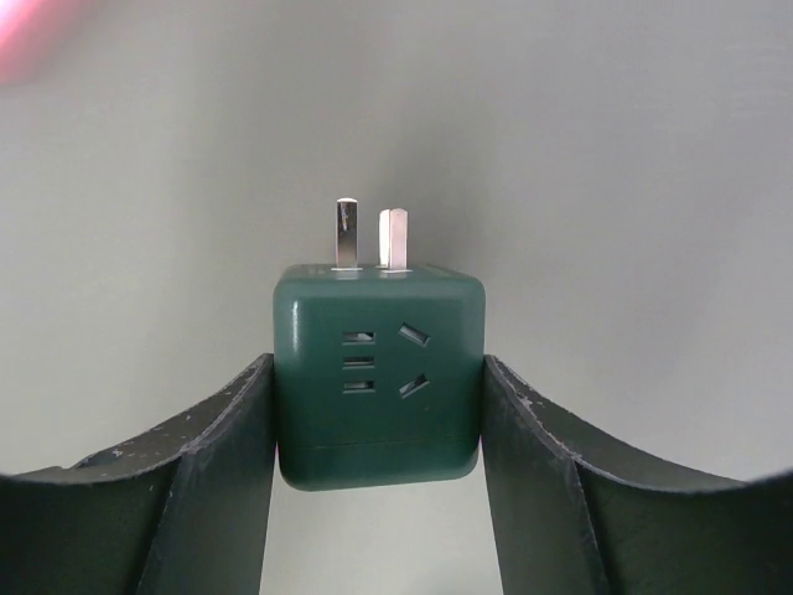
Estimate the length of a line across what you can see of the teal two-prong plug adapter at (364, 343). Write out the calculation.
True span ≈ 5.4 cm
Edges: (274, 343), (482, 343)
Span in pixels = 482 - 274 = 208 px
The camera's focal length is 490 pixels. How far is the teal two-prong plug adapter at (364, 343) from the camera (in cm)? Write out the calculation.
Distance = focal length × true span / span in pixels = 490 × 5.4 / 208 = 12.7 cm
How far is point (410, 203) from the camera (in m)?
0.206
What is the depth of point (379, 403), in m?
0.125
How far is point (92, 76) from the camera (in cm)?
19.6
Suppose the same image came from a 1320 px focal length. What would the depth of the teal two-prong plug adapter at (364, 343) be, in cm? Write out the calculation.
Distance = focal length × true span / span in pixels = 1320 × 5.4 / 208 = 34.3 cm
